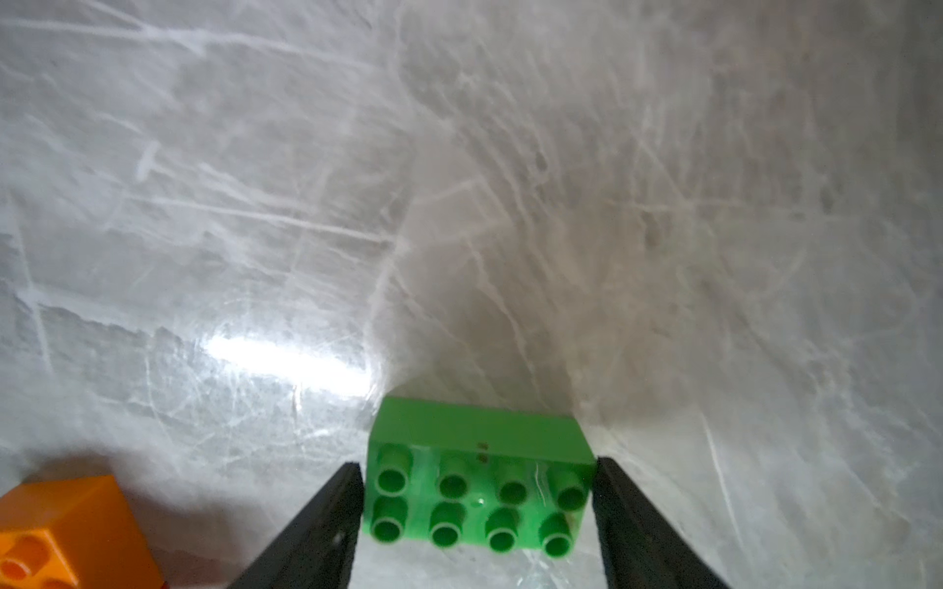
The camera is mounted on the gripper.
Query: How far the fingers are from the green brick located at x=480, y=489, in cm?
Result: ~0.4 cm
